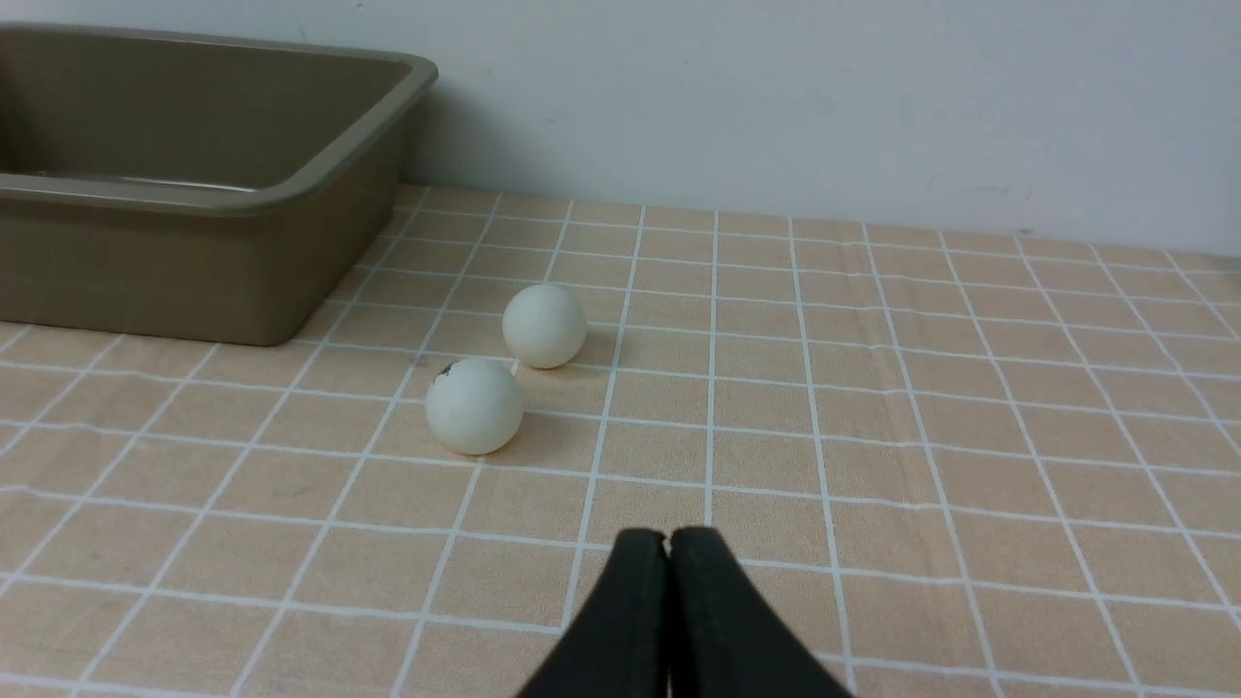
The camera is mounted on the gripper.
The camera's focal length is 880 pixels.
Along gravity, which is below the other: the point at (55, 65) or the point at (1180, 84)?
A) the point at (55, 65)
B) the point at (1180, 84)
A
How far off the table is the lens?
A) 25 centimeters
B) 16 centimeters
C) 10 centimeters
A
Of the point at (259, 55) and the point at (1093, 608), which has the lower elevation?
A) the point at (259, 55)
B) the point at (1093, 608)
B
